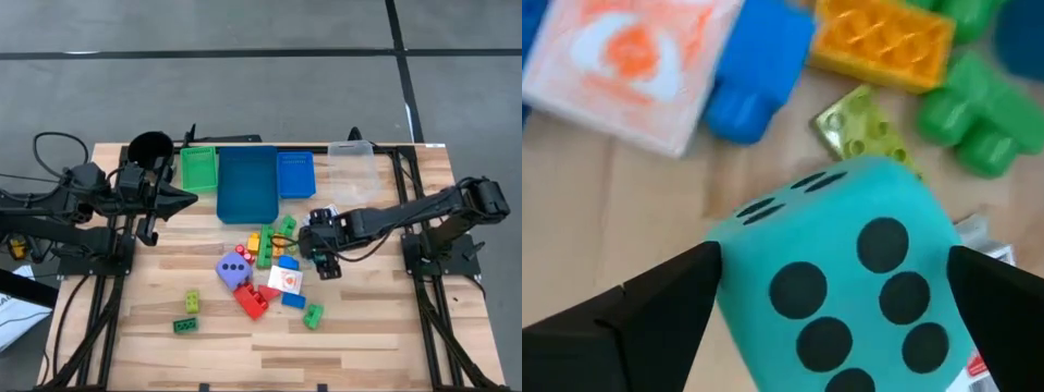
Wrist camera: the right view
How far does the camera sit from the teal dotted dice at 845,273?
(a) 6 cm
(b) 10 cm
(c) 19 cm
b
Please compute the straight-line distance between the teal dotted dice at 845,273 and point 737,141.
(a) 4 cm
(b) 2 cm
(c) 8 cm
c
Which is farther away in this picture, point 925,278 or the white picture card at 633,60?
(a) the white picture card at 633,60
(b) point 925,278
a
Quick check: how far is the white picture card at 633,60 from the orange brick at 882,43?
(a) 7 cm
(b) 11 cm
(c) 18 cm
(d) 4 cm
b
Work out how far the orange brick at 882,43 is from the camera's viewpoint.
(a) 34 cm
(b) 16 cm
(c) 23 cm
b
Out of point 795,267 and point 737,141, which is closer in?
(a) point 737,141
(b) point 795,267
b
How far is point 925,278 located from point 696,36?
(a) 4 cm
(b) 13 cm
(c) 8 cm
b
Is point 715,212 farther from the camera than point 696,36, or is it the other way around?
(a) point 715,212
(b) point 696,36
a
